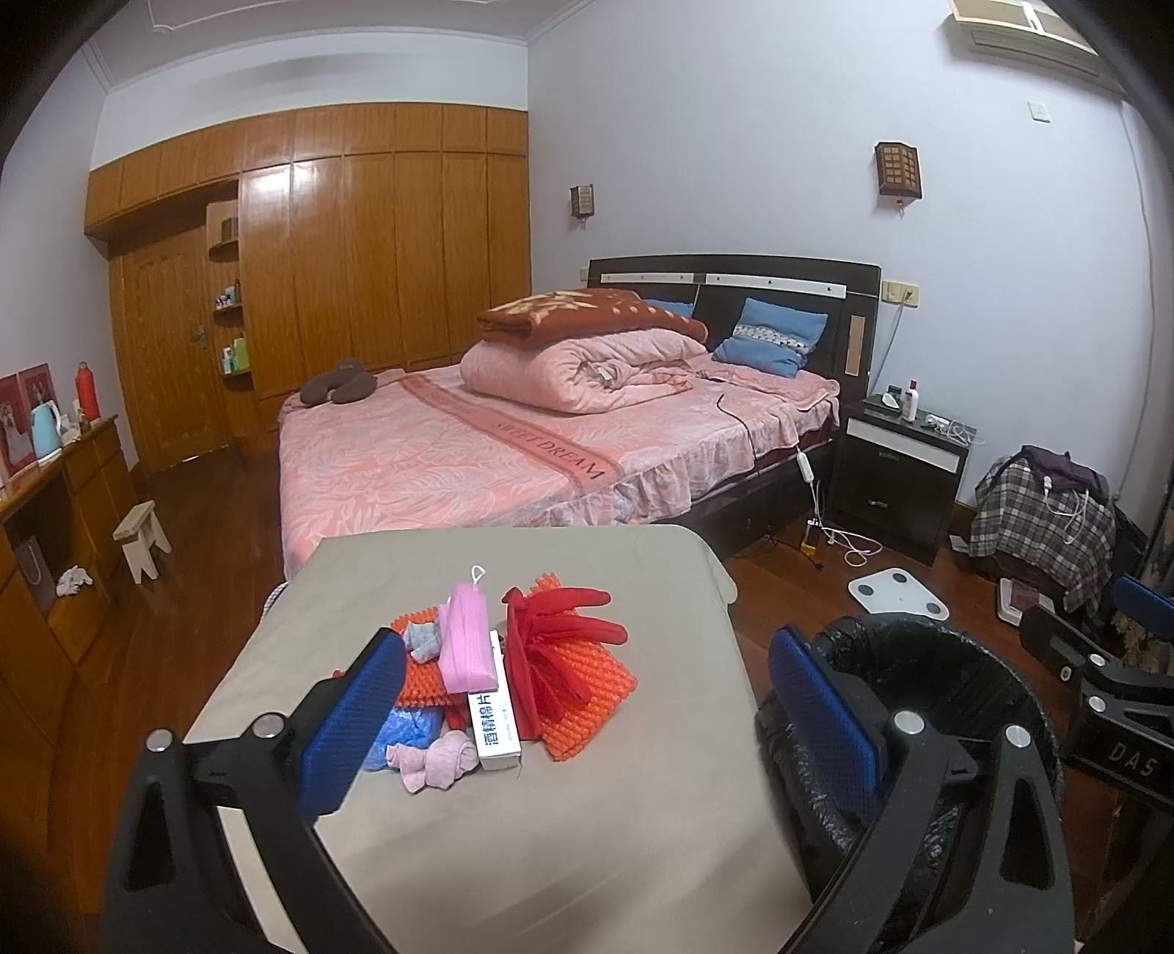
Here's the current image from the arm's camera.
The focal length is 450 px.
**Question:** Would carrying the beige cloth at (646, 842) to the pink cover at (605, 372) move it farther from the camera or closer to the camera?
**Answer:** Farther

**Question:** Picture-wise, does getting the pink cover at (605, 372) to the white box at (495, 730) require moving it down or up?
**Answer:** Down

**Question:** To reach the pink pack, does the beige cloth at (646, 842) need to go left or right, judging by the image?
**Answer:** Left

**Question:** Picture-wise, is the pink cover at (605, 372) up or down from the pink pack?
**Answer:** Up

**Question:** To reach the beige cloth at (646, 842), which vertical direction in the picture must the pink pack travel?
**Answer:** Down

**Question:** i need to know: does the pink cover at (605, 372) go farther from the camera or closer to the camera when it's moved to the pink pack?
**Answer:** Closer

